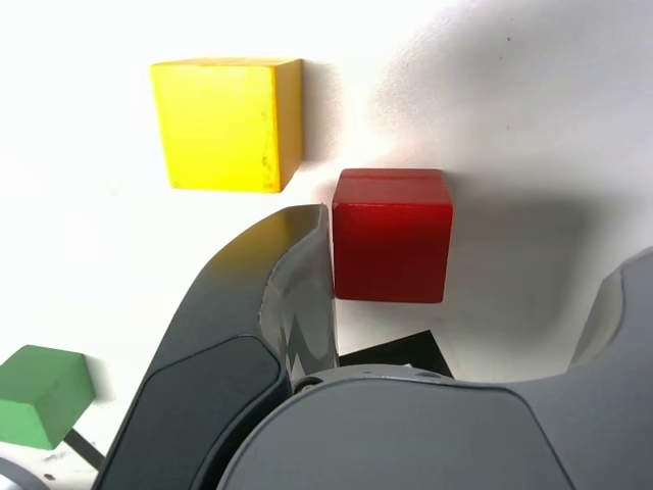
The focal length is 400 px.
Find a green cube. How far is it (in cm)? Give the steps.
Pixel: (42, 392)
Endpoints: (47, 348), (47, 449)
Span in pixels = 449 − 348 = 101 px
Actual span ≈ 5.8 cm
Depth = focal length × actual span ÷ span in pixels = 400 × 5.8 ÷ 101 = 23.0 cm
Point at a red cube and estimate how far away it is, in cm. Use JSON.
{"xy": [391, 249], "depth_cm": 13.9}
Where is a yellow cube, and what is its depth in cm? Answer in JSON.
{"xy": [225, 124], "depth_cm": 12.6}
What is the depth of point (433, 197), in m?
0.14
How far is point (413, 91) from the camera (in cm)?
15.1
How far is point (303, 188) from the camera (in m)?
0.18
